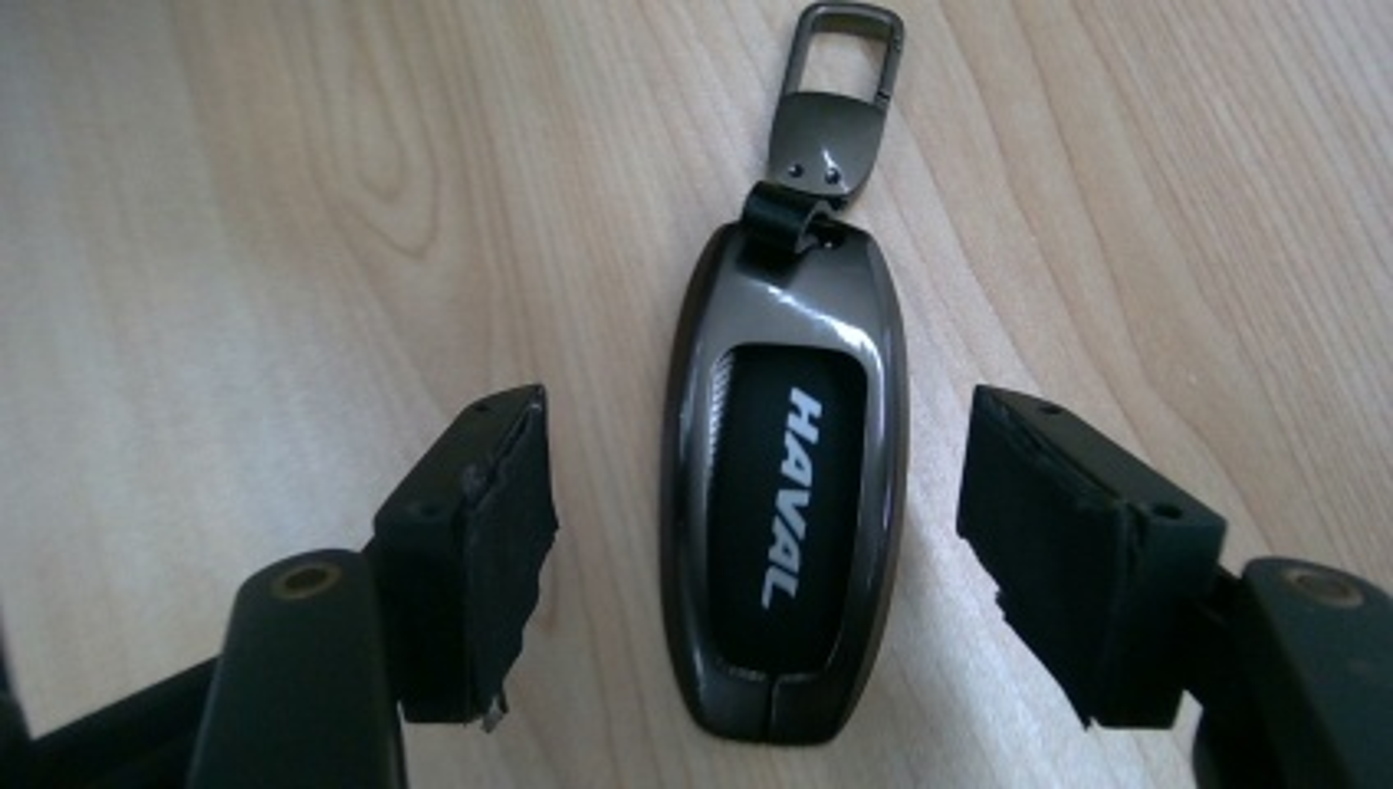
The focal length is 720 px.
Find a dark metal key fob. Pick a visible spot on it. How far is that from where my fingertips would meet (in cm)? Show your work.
Where the fingertips would meet: at (751, 435), depth: about 11.2 cm
Dark metal key fob: at (786, 432), depth: about 12.1 cm
Forward = object depth - fingertip depth = 12.1 - 11.2 = 0.9 cm
Right of the fingertips: about 0.7 cm
Down from the fingertips: about 0.0 cm
Straight-line distance = sqrt(forward^2 + right^2 + down^2) = sqrt(0.9^2 + 0.7^2 + 0.0^2) = 1.1 cm
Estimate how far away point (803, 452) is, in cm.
12.0
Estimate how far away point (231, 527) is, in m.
0.136
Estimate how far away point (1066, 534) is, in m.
0.073
